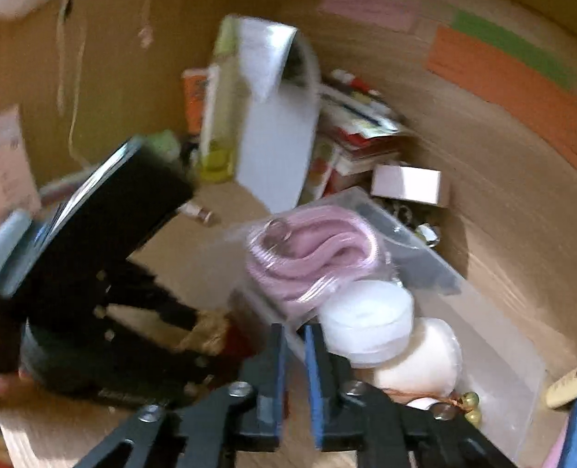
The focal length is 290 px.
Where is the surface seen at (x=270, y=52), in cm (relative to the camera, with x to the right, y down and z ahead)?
(-1.4, -14.8, 19.8)

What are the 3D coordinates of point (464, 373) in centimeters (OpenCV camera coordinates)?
(17.5, 13.3, 21.8)

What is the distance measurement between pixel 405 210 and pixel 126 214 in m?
0.26

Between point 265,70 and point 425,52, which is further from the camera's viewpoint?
point 425,52

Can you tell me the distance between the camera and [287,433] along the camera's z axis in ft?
0.54

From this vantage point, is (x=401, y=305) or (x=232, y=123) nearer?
(x=401, y=305)

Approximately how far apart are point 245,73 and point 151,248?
0.678 feet

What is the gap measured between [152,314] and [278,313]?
11.3 cm

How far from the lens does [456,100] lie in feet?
0.82

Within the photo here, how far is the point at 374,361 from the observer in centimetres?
15.0

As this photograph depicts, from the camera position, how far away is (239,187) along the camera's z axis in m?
0.37

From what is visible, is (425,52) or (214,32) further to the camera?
(214,32)

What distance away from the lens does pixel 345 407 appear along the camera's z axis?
7.2 cm

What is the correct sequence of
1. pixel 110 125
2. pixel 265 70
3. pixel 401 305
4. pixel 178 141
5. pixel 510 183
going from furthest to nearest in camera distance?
pixel 178 141, pixel 110 125, pixel 510 183, pixel 265 70, pixel 401 305

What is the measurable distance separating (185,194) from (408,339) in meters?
0.15

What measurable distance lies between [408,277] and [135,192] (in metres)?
0.24

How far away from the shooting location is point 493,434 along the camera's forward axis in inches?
6.63

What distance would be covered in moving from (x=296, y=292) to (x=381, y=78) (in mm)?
289

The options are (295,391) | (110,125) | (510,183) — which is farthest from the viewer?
(110,125)

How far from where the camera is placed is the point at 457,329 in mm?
223

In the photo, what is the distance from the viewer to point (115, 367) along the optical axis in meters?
0.09

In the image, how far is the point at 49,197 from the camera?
0.28 meters

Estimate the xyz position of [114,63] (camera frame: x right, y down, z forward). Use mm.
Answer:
(-216, -222, 265)
